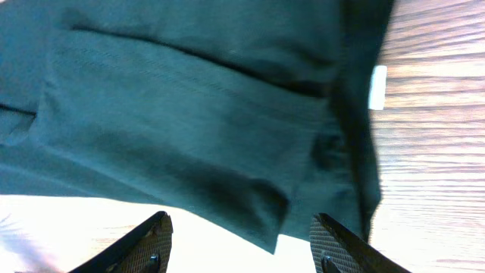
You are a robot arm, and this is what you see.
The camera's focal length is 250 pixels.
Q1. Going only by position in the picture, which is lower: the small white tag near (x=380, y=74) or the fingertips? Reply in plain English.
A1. The fingertips are lower in the picture.

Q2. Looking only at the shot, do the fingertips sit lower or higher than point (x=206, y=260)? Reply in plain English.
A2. In the shot, the fingertips appear higher than point (x=206, y=260).

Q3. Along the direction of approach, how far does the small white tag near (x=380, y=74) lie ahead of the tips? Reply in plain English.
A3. Approximately 2.6 in.

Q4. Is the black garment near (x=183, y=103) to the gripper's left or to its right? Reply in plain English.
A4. Confirmed: left.

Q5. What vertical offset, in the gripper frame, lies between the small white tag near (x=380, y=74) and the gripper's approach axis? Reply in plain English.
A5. Move 1.8 in up.

